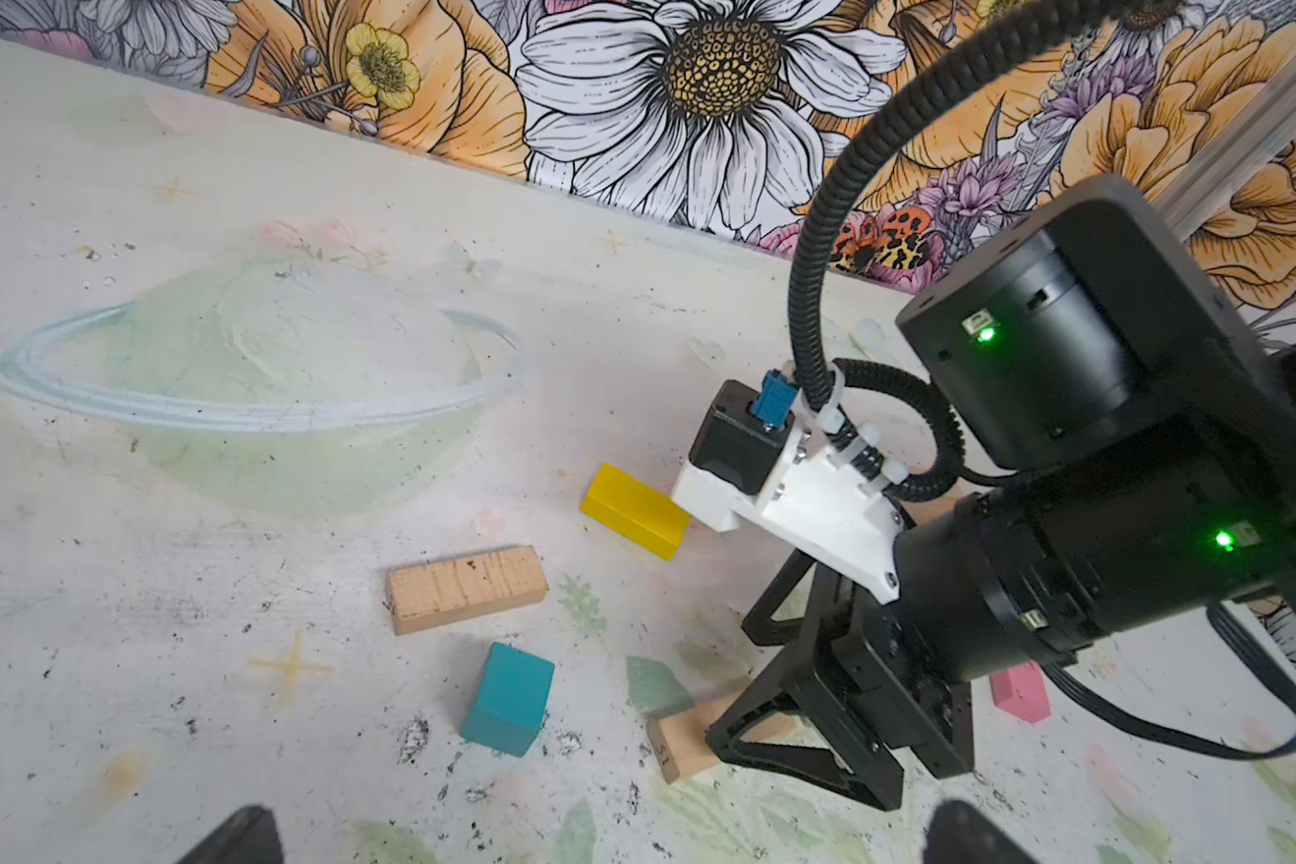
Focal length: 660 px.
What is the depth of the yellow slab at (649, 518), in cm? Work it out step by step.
Actual size: about 6.1 cm
Edge pixels: (591, 485), (683, 537)
Size in the image = sqrt((683 - 591)^2 + (537 - 485)^2) = 106 px
Depth = focal length * actual size / size in the image = 660 * 6.1 / 106 = 38.0 cm
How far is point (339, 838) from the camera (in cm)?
25.3
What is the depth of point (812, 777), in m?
0.27
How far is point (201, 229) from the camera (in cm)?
42.0
